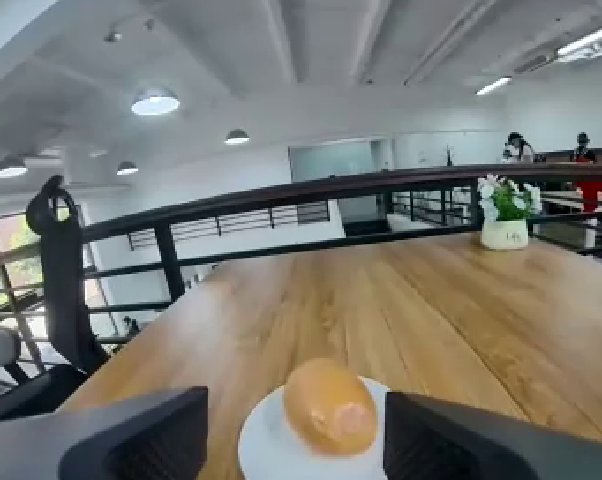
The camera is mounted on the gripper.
Would the small potted plant at (504, 219) be farther from the viewpoint than the point at (474, 52)?
Answer: Nope
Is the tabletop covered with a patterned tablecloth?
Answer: No, the wooden tabletop is bare of any cloth.
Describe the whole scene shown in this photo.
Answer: A wooden table stands beside a dark railing in a bright indoor space with white walls and ceiling lights. On the table are a rounded orange-brown item on a white plate and a white pot of flowers, with the dark gripper jaws at the bottom edge. A few people are visible in the background on the right.
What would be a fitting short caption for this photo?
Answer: Gripper reaching toward a plate on a wooden table
